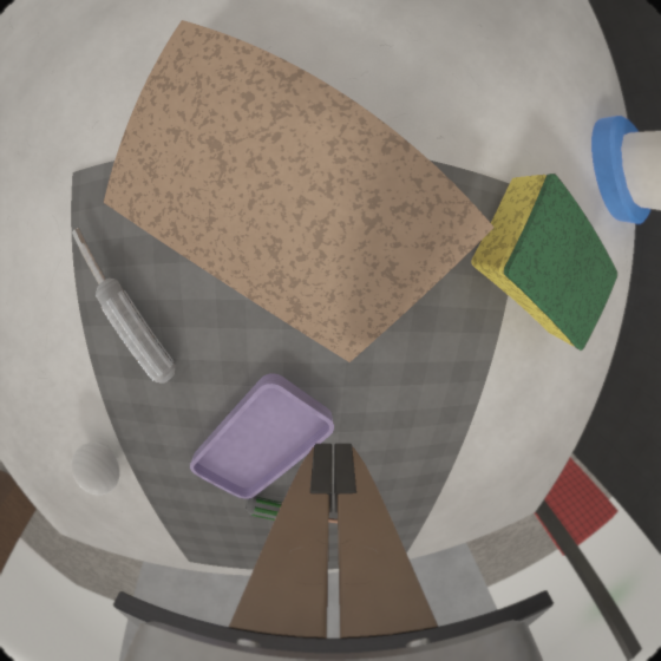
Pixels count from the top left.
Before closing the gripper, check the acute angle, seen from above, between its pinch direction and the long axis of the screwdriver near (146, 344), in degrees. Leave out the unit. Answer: 62
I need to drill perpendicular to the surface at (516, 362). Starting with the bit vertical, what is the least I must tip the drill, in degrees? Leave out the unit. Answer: 0
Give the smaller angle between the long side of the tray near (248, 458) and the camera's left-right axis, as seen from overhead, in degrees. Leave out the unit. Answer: 47
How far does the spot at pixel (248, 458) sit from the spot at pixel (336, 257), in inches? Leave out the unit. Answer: 5
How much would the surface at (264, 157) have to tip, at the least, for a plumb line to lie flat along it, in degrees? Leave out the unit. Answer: 70
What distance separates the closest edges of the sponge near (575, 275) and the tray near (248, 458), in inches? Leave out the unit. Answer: 4
